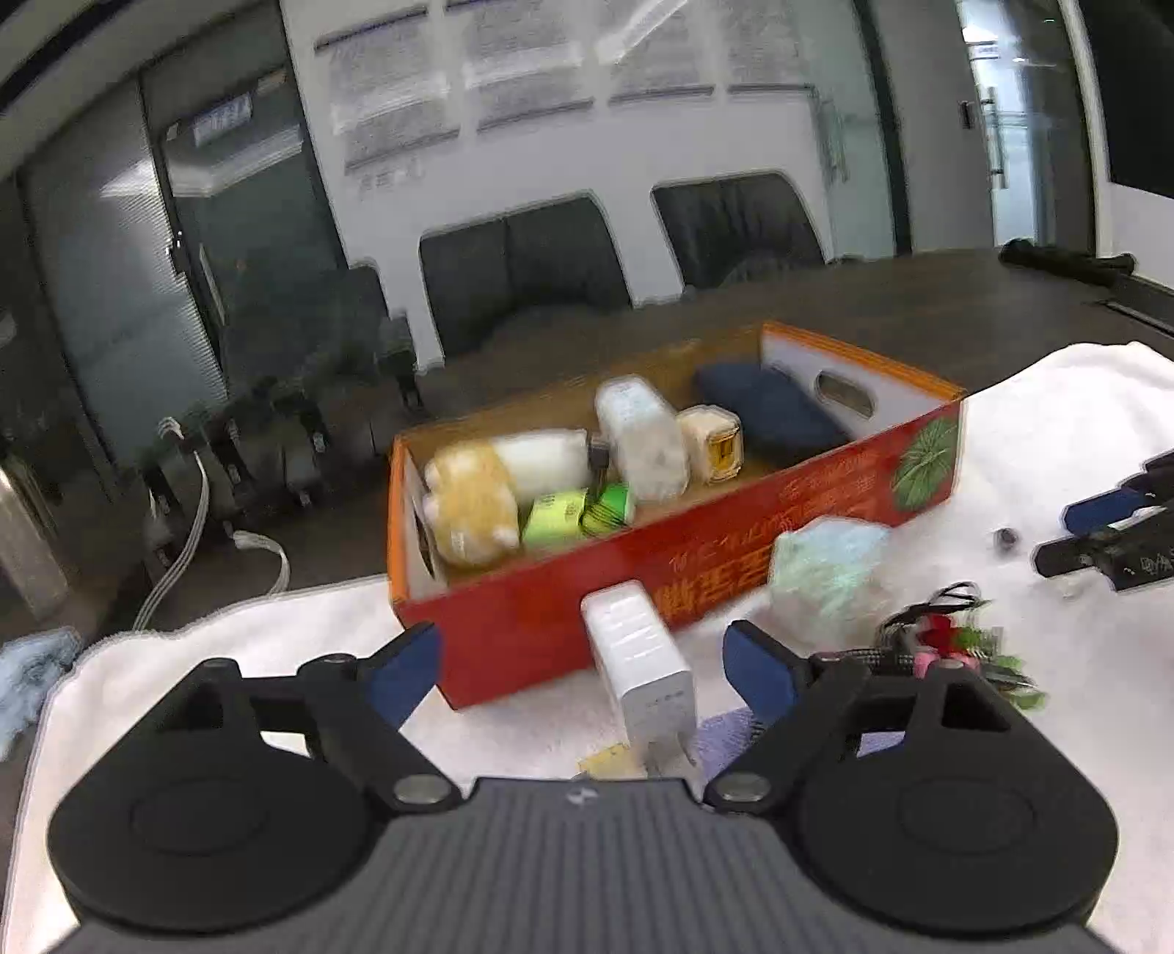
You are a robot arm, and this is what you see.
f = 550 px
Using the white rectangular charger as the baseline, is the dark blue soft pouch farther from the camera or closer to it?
farther
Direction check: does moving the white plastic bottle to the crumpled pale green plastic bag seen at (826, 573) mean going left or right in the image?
right
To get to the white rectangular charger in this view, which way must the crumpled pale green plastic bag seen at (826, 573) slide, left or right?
left
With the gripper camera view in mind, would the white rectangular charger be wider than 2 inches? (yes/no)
No
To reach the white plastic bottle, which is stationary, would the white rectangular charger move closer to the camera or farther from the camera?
farther
